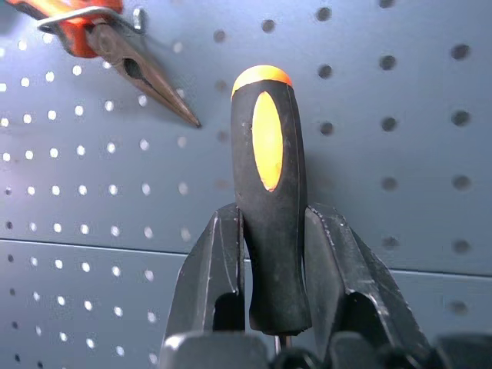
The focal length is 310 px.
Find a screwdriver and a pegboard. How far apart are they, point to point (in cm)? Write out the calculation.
Screwdriver: pixel (270, 192), depth ≈ 8.8 cm
Pegboard: pixel (400, 137), depth ≈ 12.0 cm
Difference across the image ≈ 5.8 cm
Depth difference = 12.0 - 8.8 = 3.2 cm
Total distance = sqrt(difference across the image^2 + depth difference^2) = sqrt(5.8^2 + 3.2^2) = 6.6 cm
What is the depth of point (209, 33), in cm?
14.8
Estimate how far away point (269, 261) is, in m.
0.09
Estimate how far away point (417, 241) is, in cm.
11.9
